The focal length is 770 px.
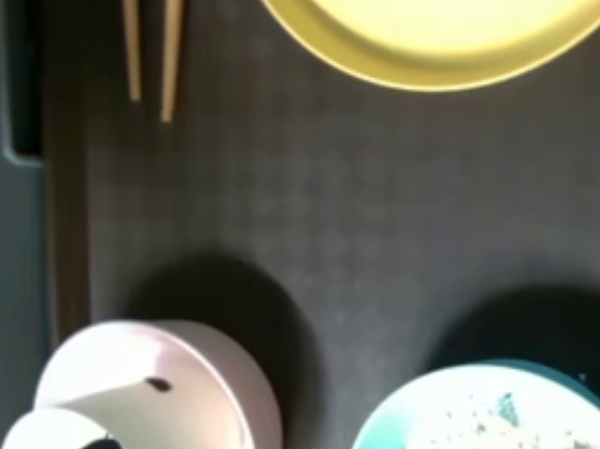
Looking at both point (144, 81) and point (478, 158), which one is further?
point (144, 81)

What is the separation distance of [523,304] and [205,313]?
0.503 feet

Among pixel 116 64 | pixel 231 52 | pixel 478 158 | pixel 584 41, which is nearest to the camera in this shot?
pixel 584 41

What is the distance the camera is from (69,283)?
15.95 inches

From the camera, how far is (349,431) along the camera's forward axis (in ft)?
1.14

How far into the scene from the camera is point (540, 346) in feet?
1.00

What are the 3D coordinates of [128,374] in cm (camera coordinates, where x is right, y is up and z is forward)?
(-7.8, -7.0, 36.5)

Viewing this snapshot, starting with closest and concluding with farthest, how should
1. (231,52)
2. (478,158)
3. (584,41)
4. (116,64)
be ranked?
(584,41)
(478,158)
(231,52)
(116,64)

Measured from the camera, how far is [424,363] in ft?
1.08

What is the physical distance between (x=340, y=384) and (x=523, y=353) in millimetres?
86

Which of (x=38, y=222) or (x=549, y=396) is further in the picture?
(x=38, y=222)

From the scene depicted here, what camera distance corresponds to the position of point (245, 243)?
14.23 inches

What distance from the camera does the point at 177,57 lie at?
36.4cm

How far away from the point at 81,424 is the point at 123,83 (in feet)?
0.54

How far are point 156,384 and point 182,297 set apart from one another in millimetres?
47

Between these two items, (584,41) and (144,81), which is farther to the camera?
(144,81)

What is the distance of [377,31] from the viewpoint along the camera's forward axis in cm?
31.9

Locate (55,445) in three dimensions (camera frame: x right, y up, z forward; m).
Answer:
(-0.095, -0.087, 0.312)

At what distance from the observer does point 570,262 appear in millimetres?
296

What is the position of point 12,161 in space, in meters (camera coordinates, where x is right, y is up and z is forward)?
(-0.135, 0.030, 0.381)

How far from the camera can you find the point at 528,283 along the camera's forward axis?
0.30 metres

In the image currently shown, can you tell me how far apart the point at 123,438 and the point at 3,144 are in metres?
0.16

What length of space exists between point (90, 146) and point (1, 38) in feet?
0.21
